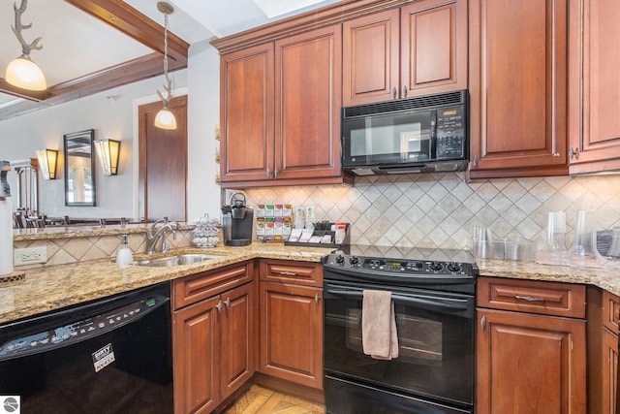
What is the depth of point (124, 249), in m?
1.521
